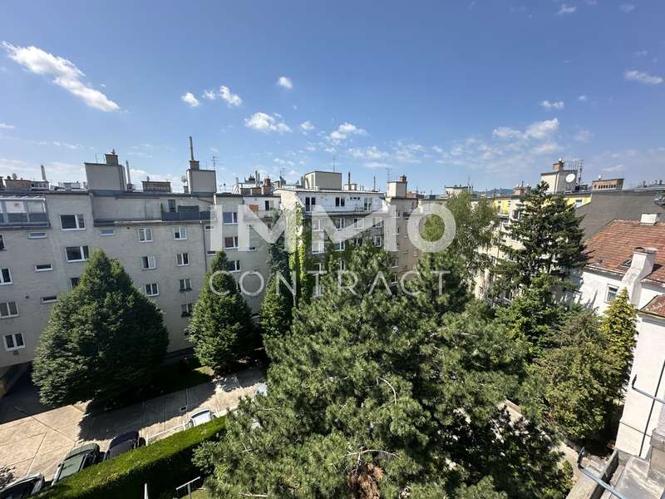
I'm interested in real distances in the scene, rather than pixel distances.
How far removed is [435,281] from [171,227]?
70.3 feet

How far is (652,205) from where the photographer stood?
871 inches

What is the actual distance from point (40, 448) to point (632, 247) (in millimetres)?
37677

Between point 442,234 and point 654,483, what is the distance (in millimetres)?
19306

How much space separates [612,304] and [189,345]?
30.5m

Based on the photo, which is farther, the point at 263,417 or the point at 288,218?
the point at 288,218

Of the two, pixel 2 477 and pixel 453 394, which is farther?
pixel 2 477

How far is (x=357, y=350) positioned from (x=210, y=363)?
1559 cm

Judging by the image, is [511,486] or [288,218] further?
[288,218]

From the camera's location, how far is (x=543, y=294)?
1848 centimetres

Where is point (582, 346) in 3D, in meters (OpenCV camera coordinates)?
(12.49, 4.84, 13.80)

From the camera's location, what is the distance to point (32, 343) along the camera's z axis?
19.7 meters

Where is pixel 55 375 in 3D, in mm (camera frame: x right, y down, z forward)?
(-16336, 7421, 16266)

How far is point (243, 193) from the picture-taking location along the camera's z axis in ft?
102

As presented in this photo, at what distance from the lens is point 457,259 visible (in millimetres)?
13211

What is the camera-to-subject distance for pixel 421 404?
960 centimetres

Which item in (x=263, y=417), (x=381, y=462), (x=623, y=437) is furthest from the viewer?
(x=623, y=437)

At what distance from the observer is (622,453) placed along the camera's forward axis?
1209cm

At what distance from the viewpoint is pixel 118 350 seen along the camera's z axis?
17578 millimetres

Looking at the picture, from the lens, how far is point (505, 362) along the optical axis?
10.0 m

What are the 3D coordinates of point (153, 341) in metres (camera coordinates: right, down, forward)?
(-12.44, 6.38, 19.17)

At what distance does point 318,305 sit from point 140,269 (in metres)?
17.6

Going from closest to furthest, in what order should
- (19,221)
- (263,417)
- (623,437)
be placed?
(263,417) < (623,437) < (19,221)
